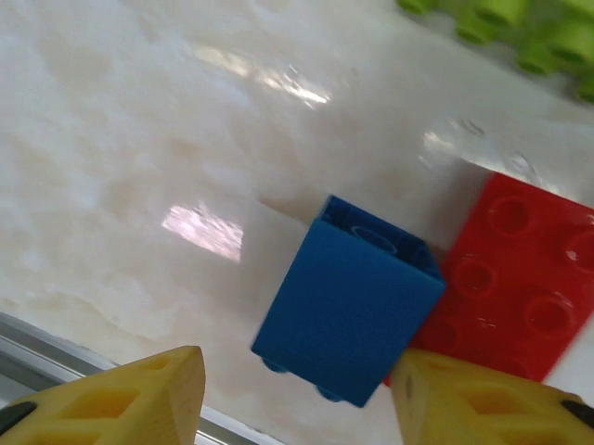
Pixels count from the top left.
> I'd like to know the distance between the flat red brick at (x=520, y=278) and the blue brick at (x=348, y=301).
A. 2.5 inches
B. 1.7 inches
B
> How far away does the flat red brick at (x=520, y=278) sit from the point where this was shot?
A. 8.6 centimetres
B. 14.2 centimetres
A
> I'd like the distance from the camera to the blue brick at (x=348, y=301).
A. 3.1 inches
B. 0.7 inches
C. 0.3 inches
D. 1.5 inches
A
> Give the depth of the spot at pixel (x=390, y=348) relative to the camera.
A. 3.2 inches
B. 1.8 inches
A
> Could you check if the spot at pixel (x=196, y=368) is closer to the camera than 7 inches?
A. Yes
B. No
A
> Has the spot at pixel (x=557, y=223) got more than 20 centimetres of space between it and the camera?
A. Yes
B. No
B
